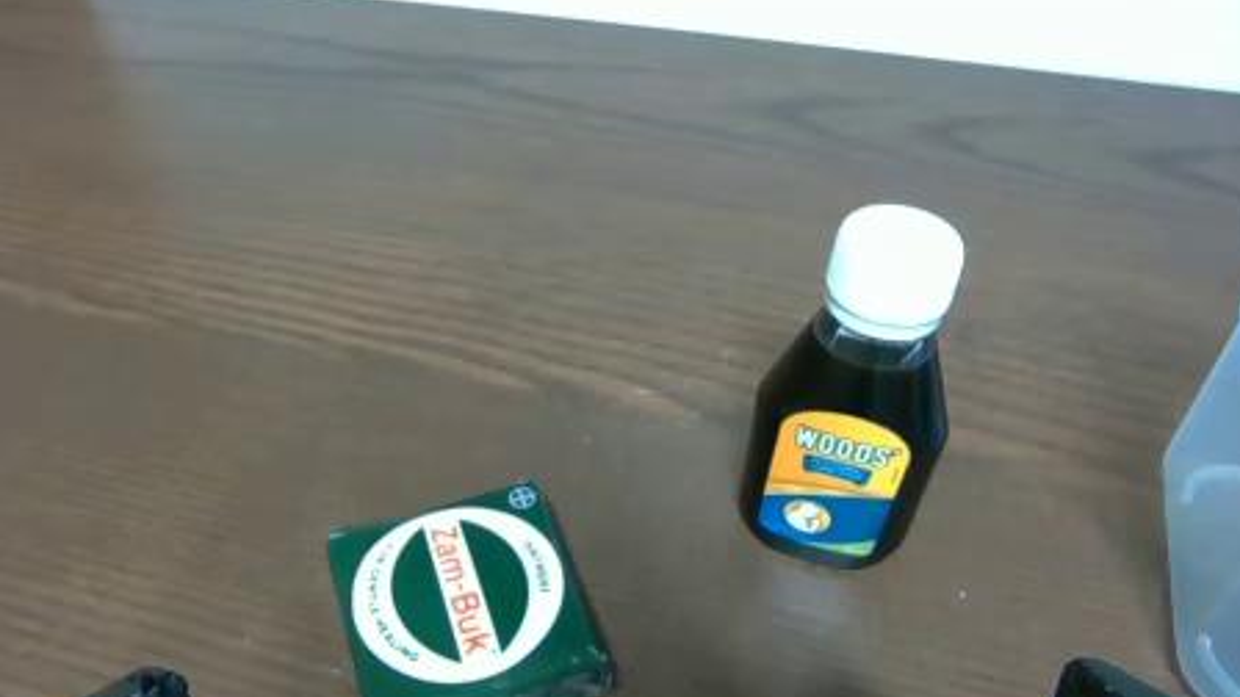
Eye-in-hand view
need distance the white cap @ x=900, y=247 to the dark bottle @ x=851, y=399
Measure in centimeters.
4.3 centimeters
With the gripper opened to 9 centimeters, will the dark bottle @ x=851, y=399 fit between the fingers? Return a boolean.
true
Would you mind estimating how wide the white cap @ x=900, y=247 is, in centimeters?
3.0 centimeters
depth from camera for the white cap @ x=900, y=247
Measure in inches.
8.5 inches
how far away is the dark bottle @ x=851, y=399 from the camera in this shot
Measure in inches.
9.3 inches
